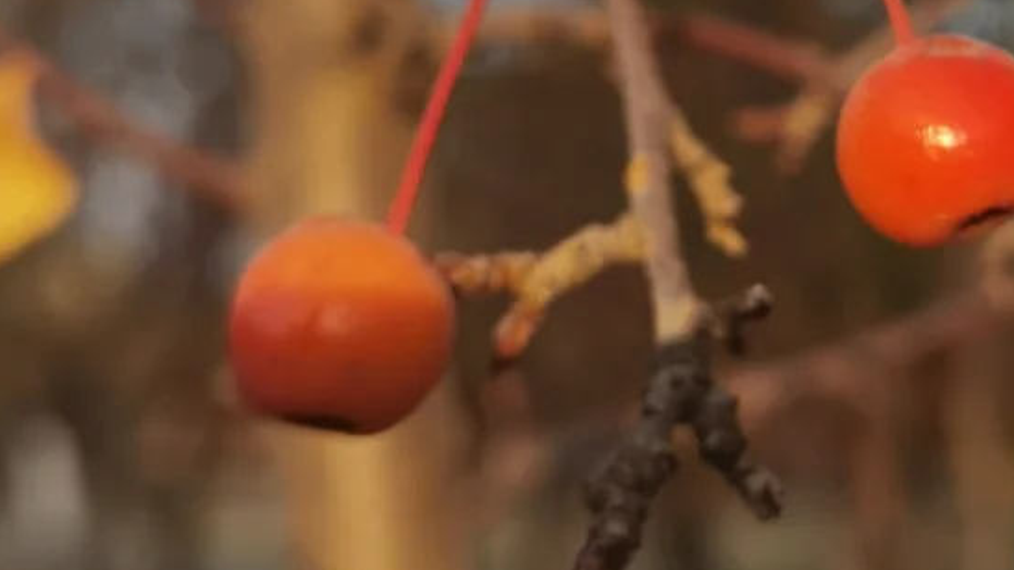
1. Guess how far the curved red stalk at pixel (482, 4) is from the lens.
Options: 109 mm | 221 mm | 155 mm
155 mm
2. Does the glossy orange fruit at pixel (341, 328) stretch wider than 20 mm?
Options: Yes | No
No
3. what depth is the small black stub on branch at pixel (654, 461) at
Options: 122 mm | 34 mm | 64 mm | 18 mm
122 mm
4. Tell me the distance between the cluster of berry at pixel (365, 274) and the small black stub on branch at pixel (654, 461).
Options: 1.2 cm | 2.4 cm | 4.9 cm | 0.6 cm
2.4 cm
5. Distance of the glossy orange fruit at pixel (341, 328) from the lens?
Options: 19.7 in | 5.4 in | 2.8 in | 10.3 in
5.4 in
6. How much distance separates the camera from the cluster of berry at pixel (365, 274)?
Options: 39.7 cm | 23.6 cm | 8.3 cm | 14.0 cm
14.0 cm
